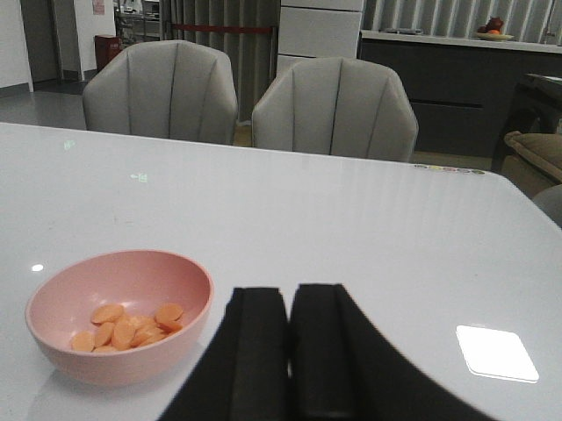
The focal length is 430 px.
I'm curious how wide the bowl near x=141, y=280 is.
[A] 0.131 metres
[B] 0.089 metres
A
